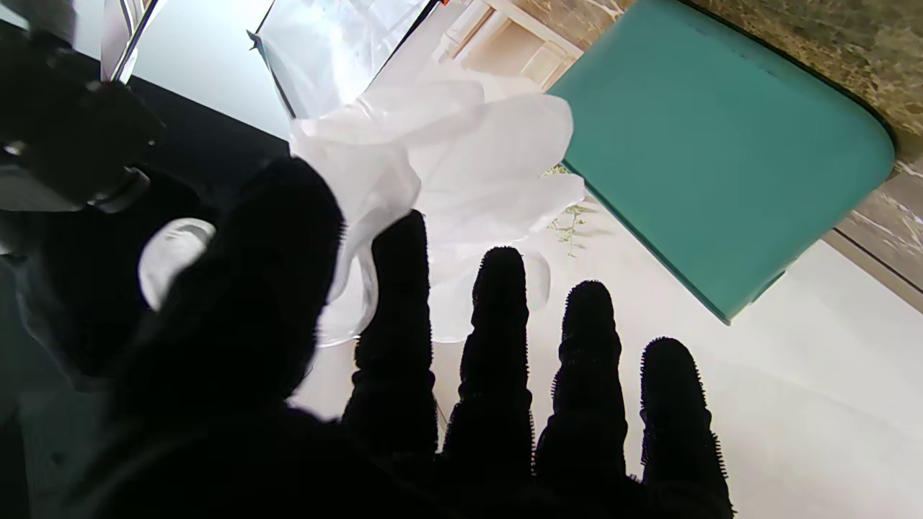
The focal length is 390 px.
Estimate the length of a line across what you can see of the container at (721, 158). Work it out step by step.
Physical span ≈ 22.2 cm
Opposite edges: (610, 29), (819, 237)
Span in the image = √((819 - 610)² + (237 - 29)²) = 295 px
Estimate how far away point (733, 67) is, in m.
0.269
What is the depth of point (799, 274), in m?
0.496
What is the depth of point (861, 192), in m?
0.247
